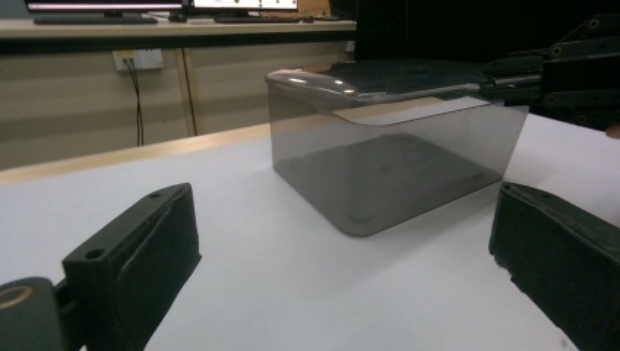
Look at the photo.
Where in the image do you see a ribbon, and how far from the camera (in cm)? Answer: I can't spot any ribbon.
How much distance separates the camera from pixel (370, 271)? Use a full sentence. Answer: By my estimate, pixel (370, 271) is 23.2 centimeters from the camera.
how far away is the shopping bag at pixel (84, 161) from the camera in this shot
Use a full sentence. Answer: I don't see the shopping bag anywhere in the frame.
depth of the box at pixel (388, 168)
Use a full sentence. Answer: The depth of the box at pixel (388, 168) is 23.9 centimeters.
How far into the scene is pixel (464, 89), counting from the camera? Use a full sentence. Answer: Pixel (464, 89) has a depth from the camera of 25.0 centimeters.
